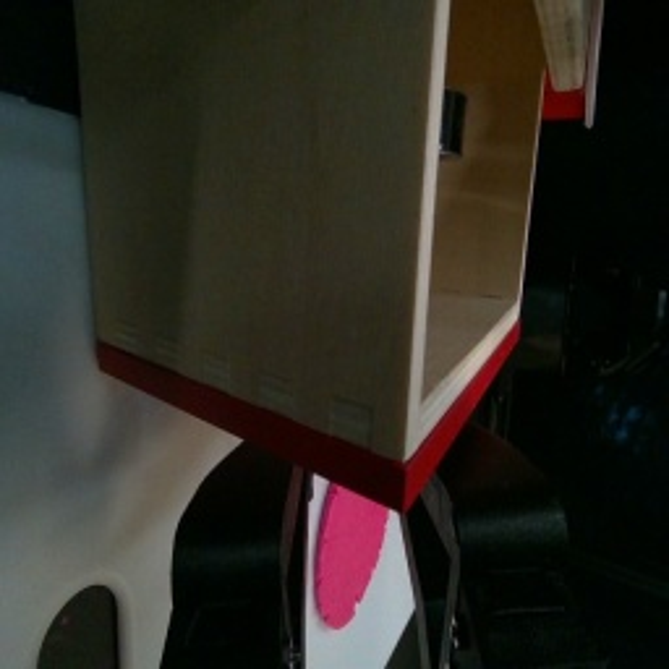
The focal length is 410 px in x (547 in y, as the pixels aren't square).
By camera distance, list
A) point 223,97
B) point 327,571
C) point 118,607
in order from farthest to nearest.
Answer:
point 327,571 > point 118,607 > point 223,97

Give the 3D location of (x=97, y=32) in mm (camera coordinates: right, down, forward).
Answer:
(-45, -43, 77)

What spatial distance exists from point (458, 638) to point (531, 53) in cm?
11.9

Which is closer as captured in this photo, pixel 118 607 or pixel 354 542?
pixel 118 607

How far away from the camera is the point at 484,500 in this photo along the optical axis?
74mm

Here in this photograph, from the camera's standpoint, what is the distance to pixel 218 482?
8.5 cm

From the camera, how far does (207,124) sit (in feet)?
0.215

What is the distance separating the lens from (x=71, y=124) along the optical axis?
85mm

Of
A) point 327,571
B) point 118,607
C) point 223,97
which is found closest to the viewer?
point 223,97

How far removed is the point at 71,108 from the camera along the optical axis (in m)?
0.083

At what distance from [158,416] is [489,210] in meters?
0.110

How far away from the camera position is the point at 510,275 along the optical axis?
0.423 feet

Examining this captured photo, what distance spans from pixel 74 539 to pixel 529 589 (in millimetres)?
97

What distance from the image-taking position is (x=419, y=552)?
0.108 meters

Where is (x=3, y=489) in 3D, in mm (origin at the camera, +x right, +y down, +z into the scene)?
(-67, 23, 81)

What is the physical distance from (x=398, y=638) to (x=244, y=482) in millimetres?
265

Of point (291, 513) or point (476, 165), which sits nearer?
point (291, 513)

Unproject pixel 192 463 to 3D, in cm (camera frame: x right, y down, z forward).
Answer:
(-4.2, 2.9, 12.1)

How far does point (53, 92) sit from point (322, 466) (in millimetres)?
77

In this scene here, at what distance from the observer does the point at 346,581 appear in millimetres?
208

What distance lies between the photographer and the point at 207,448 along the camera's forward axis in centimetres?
12.5

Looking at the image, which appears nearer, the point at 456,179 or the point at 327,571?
the point at 456,179
